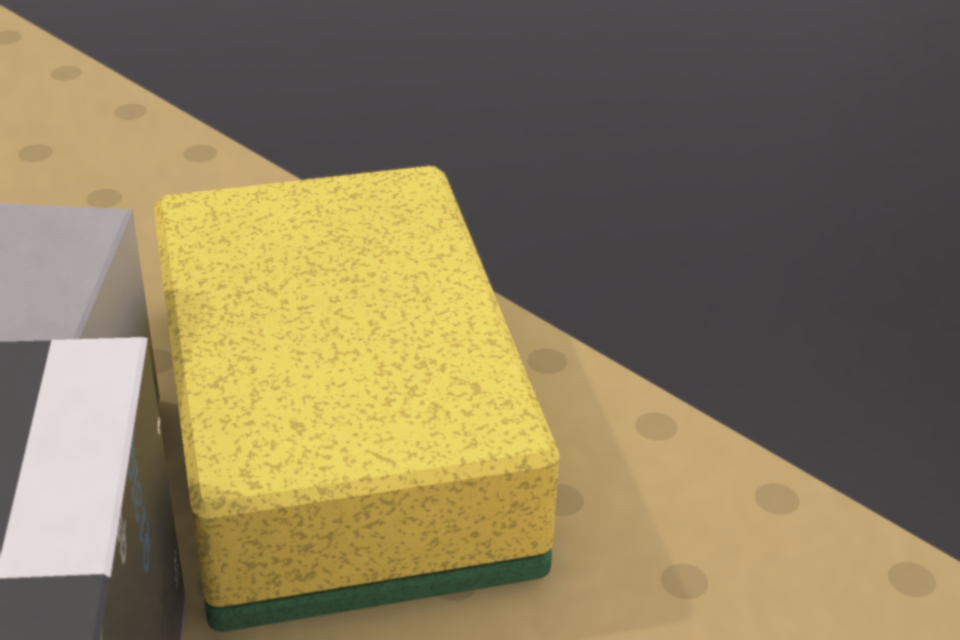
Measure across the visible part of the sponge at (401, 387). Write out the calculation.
True size ~ 6.6 cm
Endpoints: (180, 415), (525, 372)
Apparent size = sqrt((525 - 180)**2 + (415 - 372)**2) = 348 px
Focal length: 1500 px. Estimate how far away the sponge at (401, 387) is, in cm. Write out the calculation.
Distance from the camera = focal length * true size / apparent size = 1500 * 6.6 / 348 = 28.4 cm
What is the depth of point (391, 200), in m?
0.34
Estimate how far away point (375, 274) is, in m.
0.31
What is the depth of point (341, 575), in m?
0.28
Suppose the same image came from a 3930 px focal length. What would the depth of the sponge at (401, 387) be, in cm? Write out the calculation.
Distance from the camera = focal length * true size / apparent size = 3930 * 6.6 / 348 = 74.5 cm
